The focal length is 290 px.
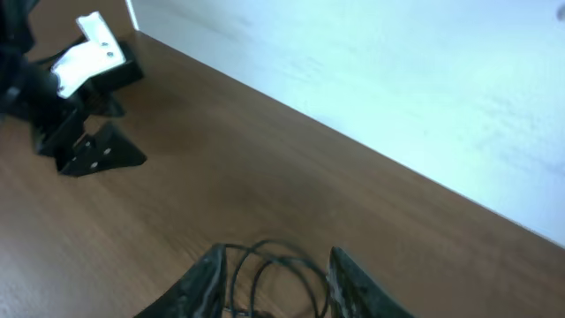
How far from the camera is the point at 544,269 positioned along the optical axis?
467 mm

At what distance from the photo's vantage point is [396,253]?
474 millimetres

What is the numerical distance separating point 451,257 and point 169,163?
0.54 m

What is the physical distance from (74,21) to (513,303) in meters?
1.21

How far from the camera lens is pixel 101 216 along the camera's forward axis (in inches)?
19.36

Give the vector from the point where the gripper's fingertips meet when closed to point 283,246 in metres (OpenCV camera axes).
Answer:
(0.006, 0.112, 0.378)

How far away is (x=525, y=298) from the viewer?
43.5 centimetres

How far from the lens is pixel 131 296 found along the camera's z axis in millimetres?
408

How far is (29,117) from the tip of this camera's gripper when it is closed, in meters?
0.30

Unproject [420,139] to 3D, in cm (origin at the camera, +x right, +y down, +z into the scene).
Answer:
(27.1, -3.6, 55.2)

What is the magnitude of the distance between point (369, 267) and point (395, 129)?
0.903ft

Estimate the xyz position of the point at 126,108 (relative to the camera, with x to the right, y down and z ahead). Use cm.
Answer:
(-37.6, -12.1, 69.9)

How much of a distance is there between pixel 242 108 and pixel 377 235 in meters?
0.43

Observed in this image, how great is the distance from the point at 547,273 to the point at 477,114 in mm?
283

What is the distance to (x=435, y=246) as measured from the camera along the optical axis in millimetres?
488

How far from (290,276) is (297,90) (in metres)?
0.42

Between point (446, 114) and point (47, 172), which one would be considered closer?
point (446, 114)

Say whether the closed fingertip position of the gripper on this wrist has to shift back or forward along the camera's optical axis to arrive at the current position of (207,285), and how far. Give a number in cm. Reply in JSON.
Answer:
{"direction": "back", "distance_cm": 2.8}

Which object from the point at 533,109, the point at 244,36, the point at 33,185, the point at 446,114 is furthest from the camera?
the point at 244,36

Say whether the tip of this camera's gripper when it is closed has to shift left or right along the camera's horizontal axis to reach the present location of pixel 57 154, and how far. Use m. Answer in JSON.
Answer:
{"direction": "left", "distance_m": 0.221}

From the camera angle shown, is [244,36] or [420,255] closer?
[420,255]

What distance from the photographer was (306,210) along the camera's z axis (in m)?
0.52

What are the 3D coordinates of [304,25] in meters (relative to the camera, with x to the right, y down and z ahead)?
(0.048, -0.265, 0.572)

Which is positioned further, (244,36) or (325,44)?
(244,36)

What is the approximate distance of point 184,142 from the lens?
62.7cm

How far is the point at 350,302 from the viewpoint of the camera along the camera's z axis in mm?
67

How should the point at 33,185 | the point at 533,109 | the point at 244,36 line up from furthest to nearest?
the point at 244,36
the point at 33,185
the point at 533,109
